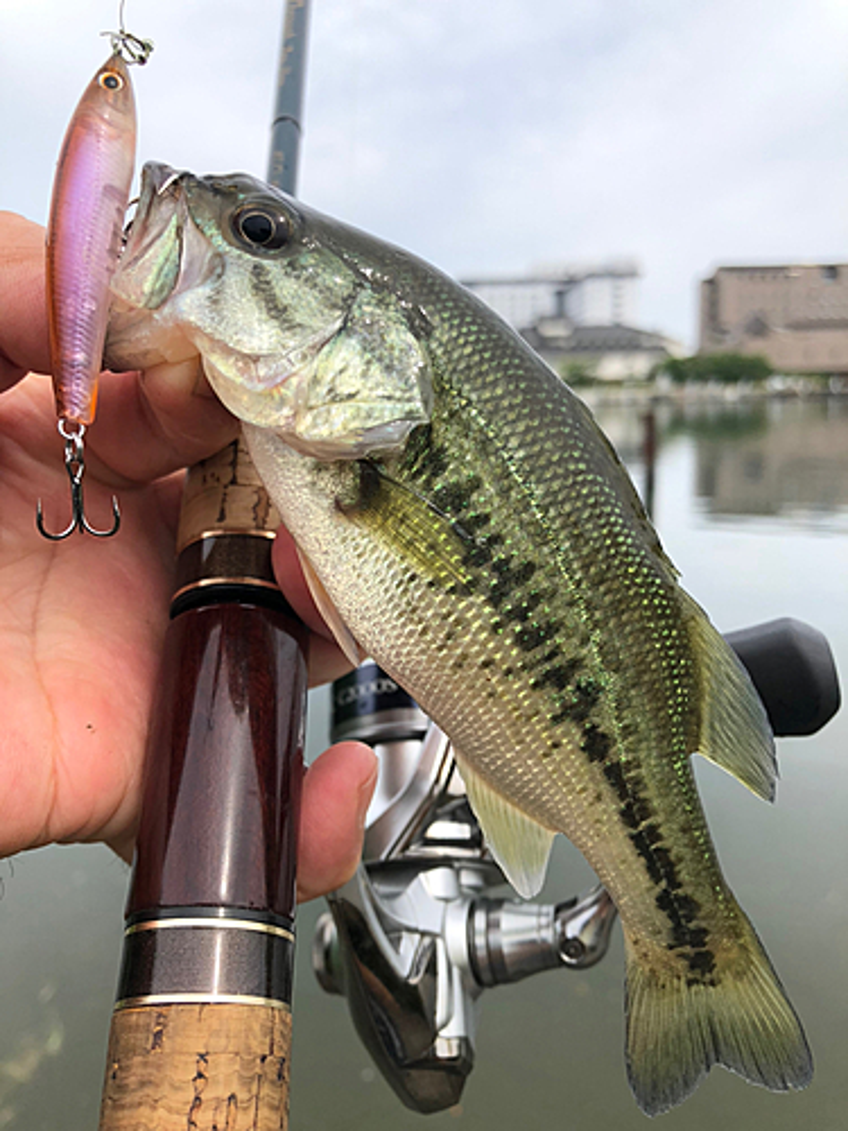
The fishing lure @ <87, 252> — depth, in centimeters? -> Approximately 14.0 centimeters.
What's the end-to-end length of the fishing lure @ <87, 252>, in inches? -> Approximately 2.7 inches.
